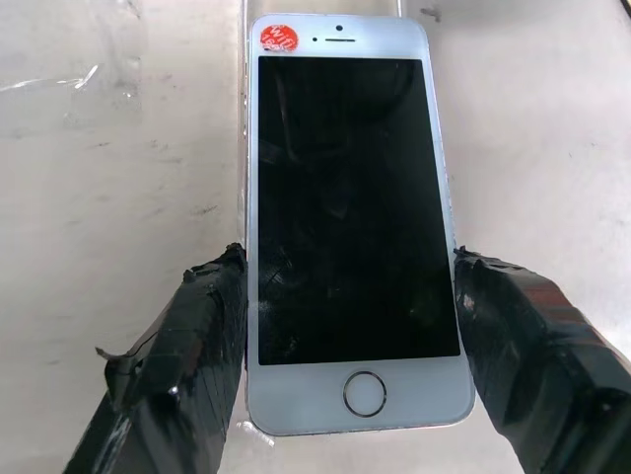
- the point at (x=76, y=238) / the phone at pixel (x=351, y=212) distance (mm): 88
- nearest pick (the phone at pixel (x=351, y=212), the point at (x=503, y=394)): point at (x=503, y=394)
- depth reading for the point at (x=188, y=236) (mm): 126
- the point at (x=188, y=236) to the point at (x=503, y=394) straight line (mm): 97
